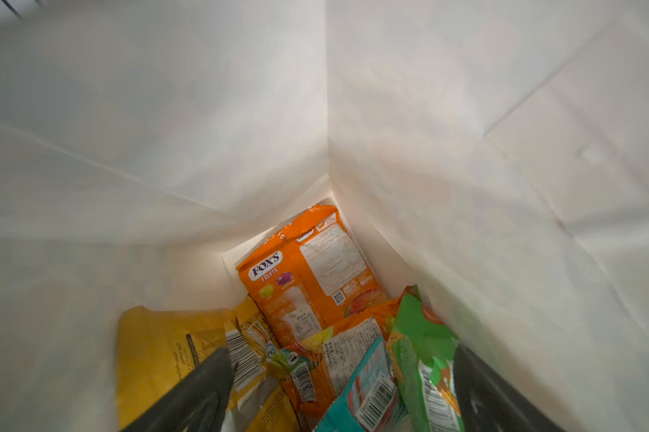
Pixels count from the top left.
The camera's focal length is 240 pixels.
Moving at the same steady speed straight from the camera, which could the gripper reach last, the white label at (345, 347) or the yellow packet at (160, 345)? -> The white label.
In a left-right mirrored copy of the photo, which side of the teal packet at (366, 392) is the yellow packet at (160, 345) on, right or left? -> Right.
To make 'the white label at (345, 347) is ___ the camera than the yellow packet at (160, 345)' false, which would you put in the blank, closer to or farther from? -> Closer to.
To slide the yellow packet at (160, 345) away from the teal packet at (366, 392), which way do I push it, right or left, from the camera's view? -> Left.
